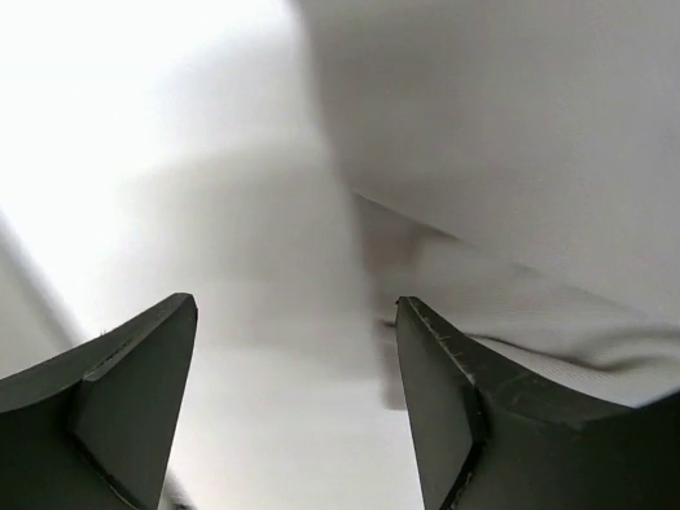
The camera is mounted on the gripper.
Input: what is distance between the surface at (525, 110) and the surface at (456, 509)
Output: 12 centimeters
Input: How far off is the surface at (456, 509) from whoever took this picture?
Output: 9 centimeters
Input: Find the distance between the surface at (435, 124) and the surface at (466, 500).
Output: 11 centimeters
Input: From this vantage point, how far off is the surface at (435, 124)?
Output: 16 centimeters
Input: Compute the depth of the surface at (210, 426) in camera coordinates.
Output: 26 centimeters
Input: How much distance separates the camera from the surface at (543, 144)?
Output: 16 centimeters
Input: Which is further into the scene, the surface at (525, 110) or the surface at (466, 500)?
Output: the surface at (525, 110)
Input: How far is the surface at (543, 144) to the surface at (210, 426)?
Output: 21 centimeters
